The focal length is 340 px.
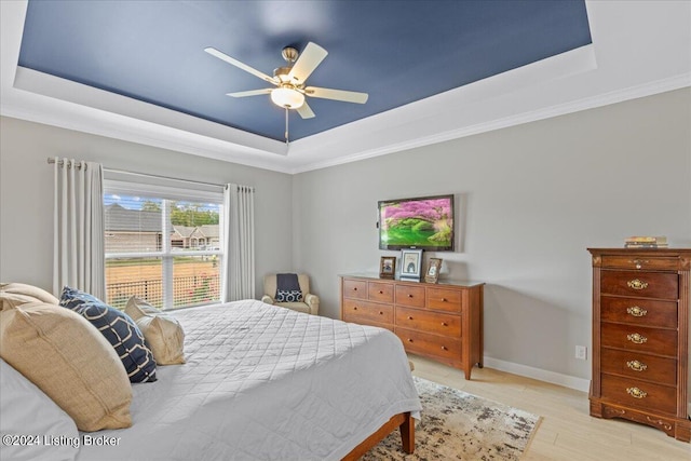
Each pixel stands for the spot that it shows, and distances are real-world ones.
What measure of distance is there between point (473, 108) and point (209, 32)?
2.28 m

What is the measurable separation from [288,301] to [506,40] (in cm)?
384

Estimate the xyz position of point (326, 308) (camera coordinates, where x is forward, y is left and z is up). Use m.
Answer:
(5.12, 0.28, -1.15)

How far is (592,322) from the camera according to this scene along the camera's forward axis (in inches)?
104

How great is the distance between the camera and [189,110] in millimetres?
3541

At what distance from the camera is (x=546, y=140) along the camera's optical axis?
319 centimetres

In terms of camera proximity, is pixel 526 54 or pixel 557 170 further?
pixel 557 170

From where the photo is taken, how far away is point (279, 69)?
7.72 ft

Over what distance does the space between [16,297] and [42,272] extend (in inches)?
91.4

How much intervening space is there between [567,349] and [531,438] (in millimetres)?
1113

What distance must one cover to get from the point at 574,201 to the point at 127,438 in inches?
136

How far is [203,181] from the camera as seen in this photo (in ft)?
14.4

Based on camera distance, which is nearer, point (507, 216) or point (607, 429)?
point (607, 429)

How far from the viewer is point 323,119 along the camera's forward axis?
152 inches

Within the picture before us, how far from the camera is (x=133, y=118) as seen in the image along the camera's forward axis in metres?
3.25

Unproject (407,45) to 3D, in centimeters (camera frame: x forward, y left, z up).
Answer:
(244, -44, 131)

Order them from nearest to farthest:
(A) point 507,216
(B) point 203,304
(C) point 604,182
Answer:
(C) point 604,182
(A) point 507,216
(B) point 203,304

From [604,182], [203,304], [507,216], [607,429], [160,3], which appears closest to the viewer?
[160,3]

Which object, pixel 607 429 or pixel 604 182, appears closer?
pixel 607 429

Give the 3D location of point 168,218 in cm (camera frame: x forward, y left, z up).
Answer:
(416, 213, 14)

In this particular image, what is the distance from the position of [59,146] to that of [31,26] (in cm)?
143

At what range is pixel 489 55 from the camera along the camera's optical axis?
2574mm

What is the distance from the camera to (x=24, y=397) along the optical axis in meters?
1.02
